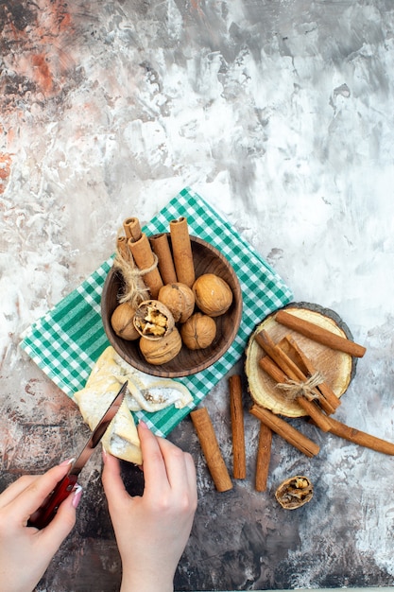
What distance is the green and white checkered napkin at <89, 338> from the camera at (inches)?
36.5in
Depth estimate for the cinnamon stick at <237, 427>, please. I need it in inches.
36.9in
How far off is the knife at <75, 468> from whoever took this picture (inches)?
33.9in
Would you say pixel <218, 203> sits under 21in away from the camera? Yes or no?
No
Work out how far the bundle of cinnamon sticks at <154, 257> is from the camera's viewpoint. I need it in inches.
33.1in
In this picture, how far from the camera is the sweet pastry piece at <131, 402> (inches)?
36.0in
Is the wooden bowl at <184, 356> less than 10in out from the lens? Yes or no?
No
